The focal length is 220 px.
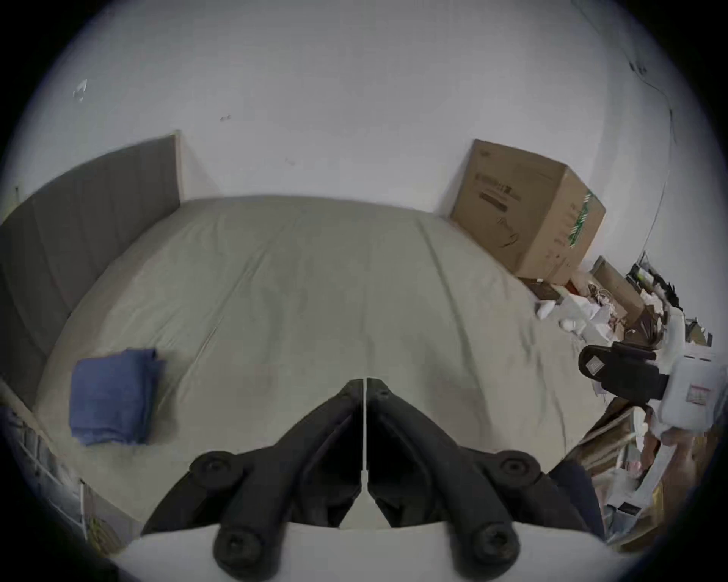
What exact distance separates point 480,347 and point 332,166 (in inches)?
38.18

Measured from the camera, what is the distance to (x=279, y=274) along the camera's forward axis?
1.516 ft

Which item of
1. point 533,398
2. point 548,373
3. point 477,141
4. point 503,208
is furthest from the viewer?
point 477,141

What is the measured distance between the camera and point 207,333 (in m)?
0.307

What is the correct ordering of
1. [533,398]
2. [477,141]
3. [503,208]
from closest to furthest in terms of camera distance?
1. [533,398]
2. [503,208]
3. [477,141]

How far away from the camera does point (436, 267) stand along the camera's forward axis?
2.063ft

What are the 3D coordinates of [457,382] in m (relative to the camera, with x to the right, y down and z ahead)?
(0.159, 0.154, 0.326)

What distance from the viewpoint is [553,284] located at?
80.4cm

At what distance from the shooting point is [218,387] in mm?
245

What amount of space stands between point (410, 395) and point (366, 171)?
1.003m

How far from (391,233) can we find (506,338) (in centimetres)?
52.1

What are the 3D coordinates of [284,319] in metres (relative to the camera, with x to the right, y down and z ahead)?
(-0.142, 0.049, 0.367)

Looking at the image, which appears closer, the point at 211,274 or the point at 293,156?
the point at 211,274

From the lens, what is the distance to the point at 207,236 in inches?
21.52

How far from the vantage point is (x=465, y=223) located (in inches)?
41.54

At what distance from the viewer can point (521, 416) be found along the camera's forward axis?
27.7 cm

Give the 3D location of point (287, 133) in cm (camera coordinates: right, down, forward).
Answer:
(-35.2, -72.5, 77.2)

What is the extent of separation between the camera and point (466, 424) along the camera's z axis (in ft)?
0.873

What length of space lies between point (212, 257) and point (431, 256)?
65.0cm

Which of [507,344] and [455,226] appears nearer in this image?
[507,344]

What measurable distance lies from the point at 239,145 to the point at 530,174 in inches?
50.30

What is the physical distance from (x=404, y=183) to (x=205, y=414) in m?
1.179

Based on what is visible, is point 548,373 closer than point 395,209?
Yes
